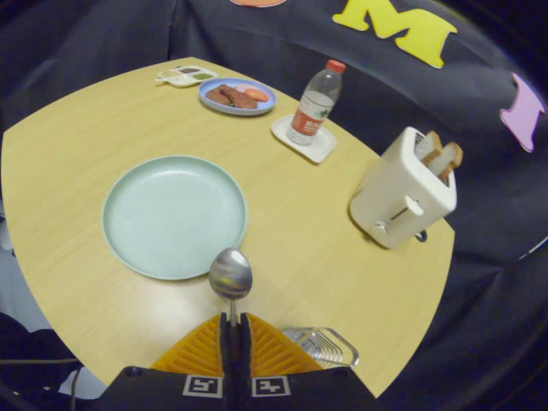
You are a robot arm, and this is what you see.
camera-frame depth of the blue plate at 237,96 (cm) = 48.2
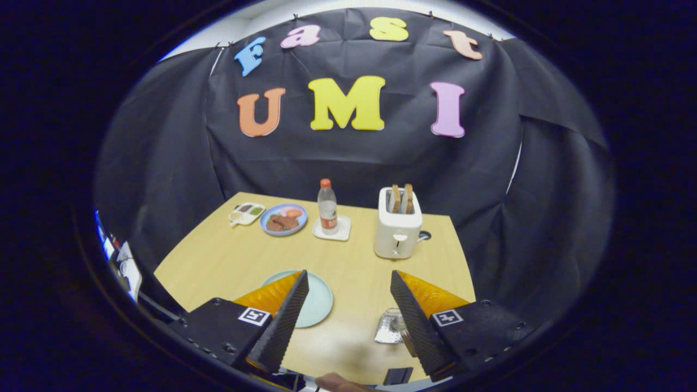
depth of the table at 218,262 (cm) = 42.7
